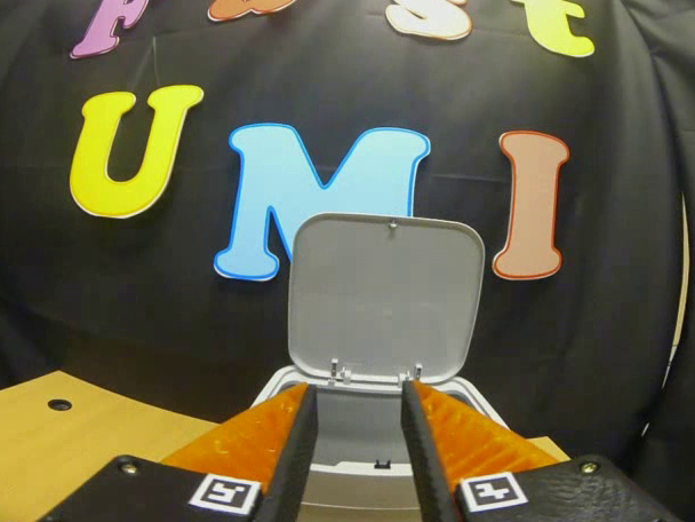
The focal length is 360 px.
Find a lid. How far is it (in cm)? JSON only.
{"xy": [383, 269], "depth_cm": 35.6}
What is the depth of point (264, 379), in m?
0.596
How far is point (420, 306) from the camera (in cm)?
36.3
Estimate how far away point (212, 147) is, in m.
0.591
